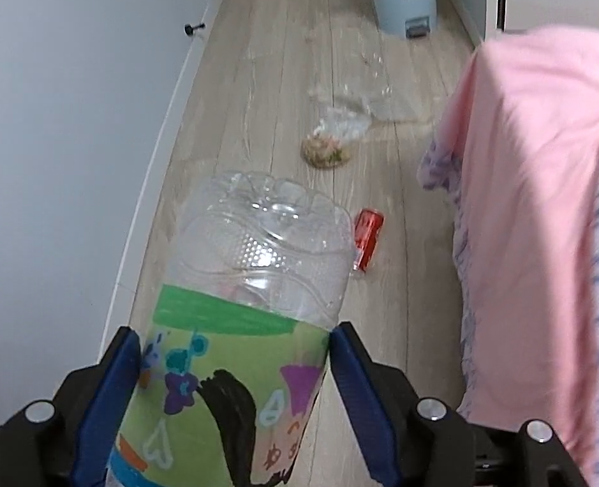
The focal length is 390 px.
1. Checking: how far is the spot at pixel (389, 180) from the spot at pixel (559, 333), in centimeters? Reply in plain English.
It's about 67.1 centimetres.
2. Give me the depth of the spot at pixel (143, 200). [centimeters] Reply in plain English.
I'd say 101.2 centimetres.
3. Pick the nearer of the spot at pixel (559, 333) and the spot at pixel (389, 180). Reply in plain English.
The spot at pixel (559, 333) is nearer.
4. From the camera, how far is the spot at pixel (151, 167), in centimeters? Reply in plain English.
About 105.0 centimetres from the camera.
5. Identify the one closer to the camera: the spot at pixel (332, 115) or the spot at pixel (504, 294). Reply in plain English.
The spot at pixel (504, 294) is closer.
